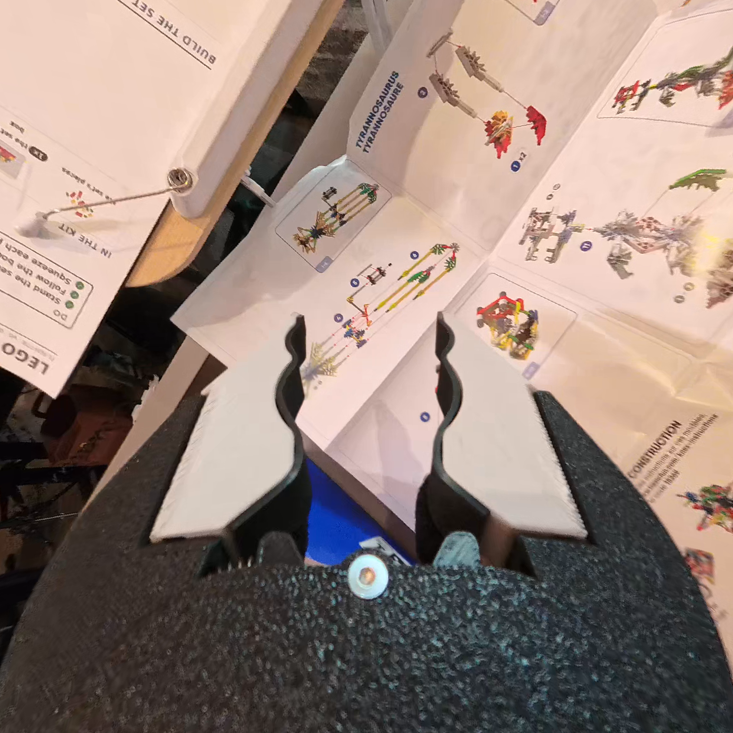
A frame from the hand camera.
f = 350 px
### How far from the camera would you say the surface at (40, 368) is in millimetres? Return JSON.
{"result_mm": 209}

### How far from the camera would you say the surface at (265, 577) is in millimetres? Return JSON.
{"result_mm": 53}

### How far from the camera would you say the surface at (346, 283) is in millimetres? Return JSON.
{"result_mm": 260}

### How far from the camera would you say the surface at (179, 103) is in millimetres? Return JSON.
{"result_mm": 179}

